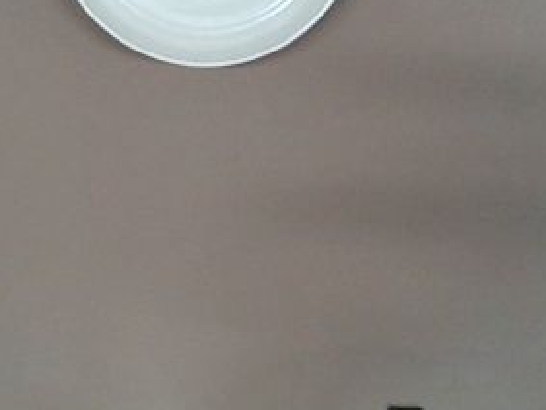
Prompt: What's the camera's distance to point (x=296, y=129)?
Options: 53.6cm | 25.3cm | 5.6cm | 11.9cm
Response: 53.6cm

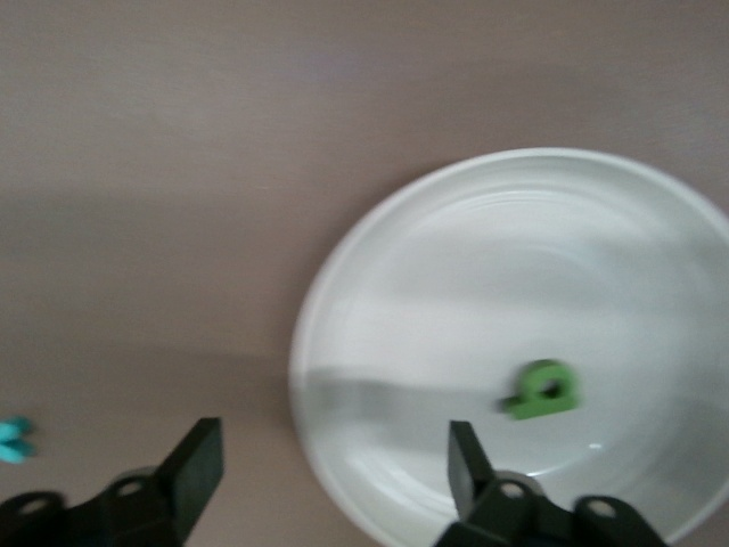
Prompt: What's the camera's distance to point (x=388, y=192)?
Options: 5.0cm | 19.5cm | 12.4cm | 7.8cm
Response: 19.5cm

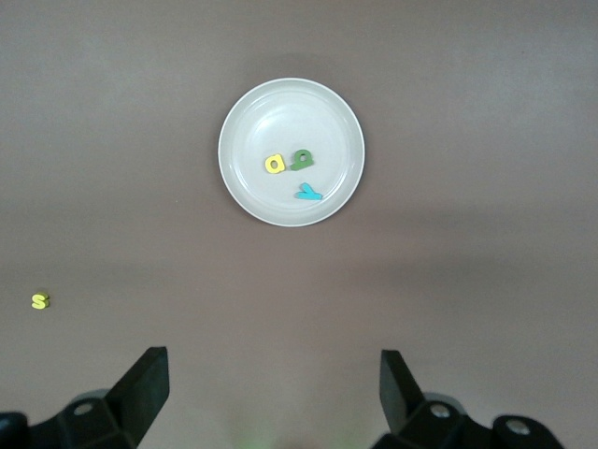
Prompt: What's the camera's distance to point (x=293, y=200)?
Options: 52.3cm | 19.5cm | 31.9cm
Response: 52.3cm

